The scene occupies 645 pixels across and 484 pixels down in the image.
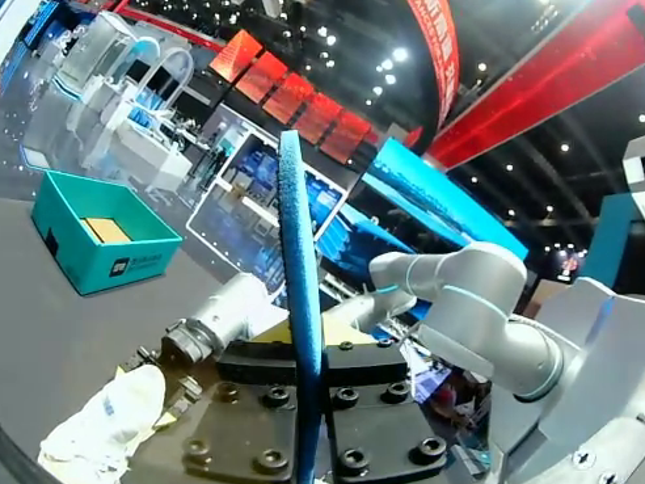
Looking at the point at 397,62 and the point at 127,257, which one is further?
the point at 397,62

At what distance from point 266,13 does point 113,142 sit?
470.7cm

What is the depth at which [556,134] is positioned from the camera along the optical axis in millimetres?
3386

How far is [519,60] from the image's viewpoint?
2.898m

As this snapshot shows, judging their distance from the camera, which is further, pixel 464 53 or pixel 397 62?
pixel 397 62

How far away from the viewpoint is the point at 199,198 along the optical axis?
532.4 cm

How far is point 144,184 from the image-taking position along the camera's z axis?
423.2cm

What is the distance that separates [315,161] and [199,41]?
505.1 cm

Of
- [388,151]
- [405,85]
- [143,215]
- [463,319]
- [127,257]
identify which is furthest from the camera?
[405,85]

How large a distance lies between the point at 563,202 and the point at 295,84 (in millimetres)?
7200

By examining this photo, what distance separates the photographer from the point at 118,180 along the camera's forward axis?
11.544 ft

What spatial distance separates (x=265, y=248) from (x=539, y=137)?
5.783 metres

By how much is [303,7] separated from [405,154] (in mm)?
4863

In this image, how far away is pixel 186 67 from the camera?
5.335 m

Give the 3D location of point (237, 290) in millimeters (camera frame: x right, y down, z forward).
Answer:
(-174, 103, 553)

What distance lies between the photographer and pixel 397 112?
20.307 ft

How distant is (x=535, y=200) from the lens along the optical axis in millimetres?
5244

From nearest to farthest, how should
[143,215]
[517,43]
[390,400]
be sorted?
[390,400] → [143,215] → [517,43]

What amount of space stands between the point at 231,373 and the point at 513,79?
5098mm

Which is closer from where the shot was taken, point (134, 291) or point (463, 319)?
point (463, 319)

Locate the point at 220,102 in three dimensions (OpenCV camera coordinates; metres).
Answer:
(-2.475, -3.288, 5.760)

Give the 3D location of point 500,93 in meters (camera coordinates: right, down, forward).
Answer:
(3.089, -2.470, 3.556)

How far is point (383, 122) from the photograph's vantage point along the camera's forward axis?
6486mm
